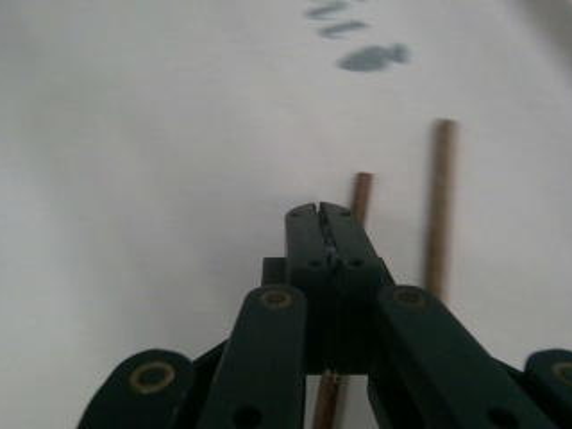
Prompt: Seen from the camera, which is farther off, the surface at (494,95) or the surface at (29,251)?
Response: the surface at (29,251)

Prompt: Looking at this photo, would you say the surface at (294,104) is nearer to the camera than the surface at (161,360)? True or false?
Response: false

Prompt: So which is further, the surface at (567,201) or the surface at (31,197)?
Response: the surface at (31,197)

